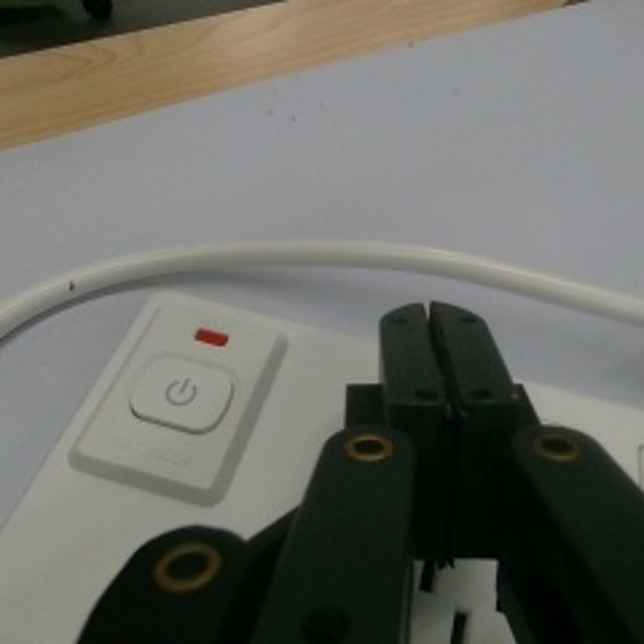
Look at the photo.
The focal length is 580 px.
* **breadth of the power button (cm):** 1.8
* **the power strip depth (from camera) (cm):** 10.8
